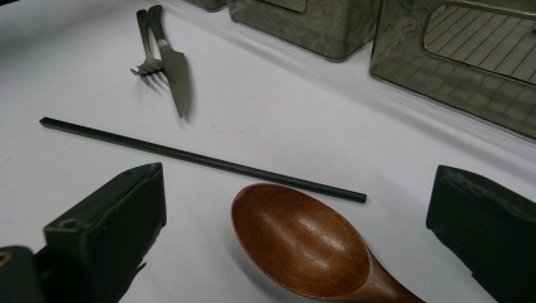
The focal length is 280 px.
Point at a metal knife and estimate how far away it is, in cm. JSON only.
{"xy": [173, 58], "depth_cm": 24.7}
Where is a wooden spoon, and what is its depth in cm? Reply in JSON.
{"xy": [306, 246], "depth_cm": 11.4}
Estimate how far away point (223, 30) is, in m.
0.28
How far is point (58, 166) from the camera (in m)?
0.18
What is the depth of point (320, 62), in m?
0.23
